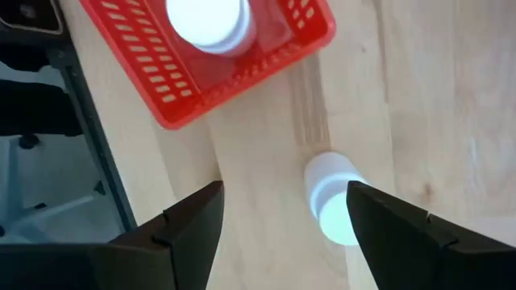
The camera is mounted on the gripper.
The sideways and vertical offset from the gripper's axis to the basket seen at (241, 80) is 0.020 m left and 0.038 m up.
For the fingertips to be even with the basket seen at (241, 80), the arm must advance 0.061 m.
